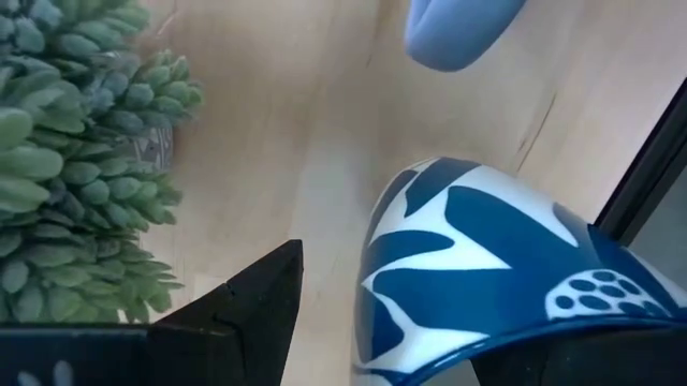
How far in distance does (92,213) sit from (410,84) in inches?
4.55

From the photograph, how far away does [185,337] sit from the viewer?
0.04 meters

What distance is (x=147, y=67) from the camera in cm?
8.2

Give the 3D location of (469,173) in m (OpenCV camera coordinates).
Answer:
(0.038, -0.007, 0.106)

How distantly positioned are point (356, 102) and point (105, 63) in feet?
0.30

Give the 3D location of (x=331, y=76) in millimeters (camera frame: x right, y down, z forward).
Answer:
(-6, -48, 140)

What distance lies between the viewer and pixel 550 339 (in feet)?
0.19

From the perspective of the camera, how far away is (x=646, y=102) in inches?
5.56

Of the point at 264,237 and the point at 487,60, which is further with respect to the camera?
the point at 264,237

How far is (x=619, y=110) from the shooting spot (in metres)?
0.14

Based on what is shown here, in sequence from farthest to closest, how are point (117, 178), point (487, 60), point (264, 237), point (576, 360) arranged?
point (264, 237)
point (487, 60)
point (117, 178)
point (576, 360)

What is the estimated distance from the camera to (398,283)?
76 mm

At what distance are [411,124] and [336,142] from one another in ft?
0.11

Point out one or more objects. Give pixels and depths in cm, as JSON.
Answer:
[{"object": "glossy patterned mug", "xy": [484, 267], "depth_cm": 7.0}]

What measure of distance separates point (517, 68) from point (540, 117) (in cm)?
2.4

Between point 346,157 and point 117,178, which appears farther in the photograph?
point 346,157

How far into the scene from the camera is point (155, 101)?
0.274 feet

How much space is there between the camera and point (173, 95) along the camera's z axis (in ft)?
0.28
